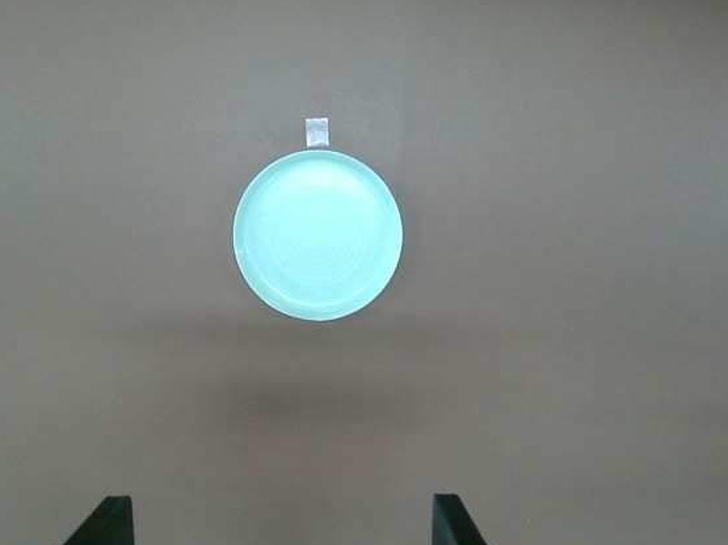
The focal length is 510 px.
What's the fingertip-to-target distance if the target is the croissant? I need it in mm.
I'd need a view that shows the croissant, and this one doesn't.
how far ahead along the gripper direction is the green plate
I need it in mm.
419 mm.
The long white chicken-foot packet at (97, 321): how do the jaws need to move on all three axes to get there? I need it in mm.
There isn't a long white chicken-foot packet in this view.
